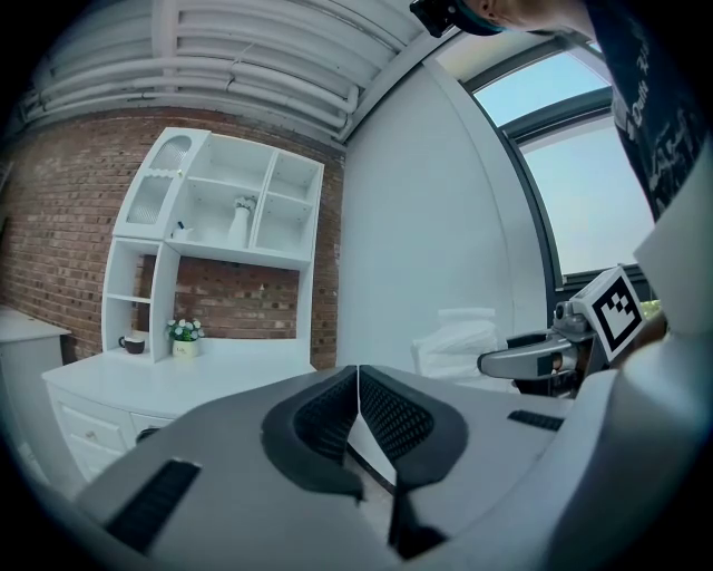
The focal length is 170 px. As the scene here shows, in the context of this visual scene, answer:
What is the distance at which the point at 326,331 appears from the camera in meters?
1.16

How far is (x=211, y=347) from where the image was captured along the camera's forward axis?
2.242 feet

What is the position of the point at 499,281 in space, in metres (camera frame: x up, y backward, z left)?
(0.013, -0.418, -0.432)

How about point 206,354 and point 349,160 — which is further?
point 349,160

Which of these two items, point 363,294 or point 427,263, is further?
point 363,294

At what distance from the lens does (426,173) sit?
66.7 centimetres

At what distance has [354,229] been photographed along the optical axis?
112.6 cm

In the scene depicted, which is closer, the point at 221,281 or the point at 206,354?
the point at 206,354

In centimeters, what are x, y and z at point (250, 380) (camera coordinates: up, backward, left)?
(-35.2, -51.4, 39.1)

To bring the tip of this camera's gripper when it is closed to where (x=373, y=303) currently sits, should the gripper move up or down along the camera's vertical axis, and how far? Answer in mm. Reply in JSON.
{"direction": "down", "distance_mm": 44}

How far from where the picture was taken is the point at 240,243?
0.69 m

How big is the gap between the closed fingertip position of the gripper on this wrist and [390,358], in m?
0.73

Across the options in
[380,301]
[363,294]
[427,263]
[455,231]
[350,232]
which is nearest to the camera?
[455,231]

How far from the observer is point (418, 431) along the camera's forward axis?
0.181 ft

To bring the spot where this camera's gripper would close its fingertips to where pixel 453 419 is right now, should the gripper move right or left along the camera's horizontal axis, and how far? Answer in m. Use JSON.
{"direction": "right", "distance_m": 0.028}

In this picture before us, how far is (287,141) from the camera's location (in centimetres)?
109.4

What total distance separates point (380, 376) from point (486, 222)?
610 millimetres

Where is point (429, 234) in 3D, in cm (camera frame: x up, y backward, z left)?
(21.1, -64.8, -30.3)

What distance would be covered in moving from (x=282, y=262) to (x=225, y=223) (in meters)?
0.43

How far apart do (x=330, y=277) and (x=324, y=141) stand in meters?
1.32

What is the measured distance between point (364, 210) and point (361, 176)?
12.74 inches

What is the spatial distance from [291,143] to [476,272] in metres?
1.61

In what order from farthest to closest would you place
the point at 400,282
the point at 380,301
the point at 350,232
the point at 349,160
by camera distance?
the point at 349,160 → the point at 350,232 → the point at 380,301 → the point at 400,282

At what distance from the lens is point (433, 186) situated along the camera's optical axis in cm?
63.2

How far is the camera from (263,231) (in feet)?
2.97

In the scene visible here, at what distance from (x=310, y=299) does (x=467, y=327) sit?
727mm

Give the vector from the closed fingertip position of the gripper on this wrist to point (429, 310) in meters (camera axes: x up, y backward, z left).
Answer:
(-0.043, -0.513, -0.278)
